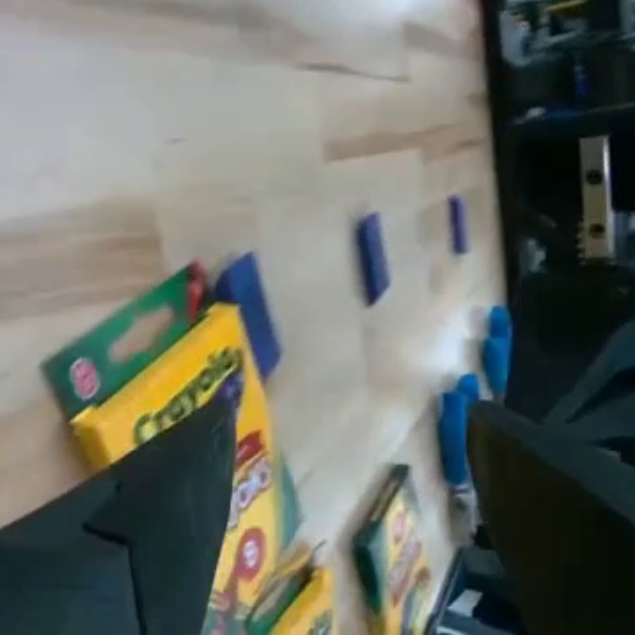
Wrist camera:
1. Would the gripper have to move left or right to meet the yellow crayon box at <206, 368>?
left
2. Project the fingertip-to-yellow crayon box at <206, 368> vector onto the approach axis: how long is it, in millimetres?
69
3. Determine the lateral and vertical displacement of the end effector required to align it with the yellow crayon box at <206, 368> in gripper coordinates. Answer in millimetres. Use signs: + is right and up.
-40, -20
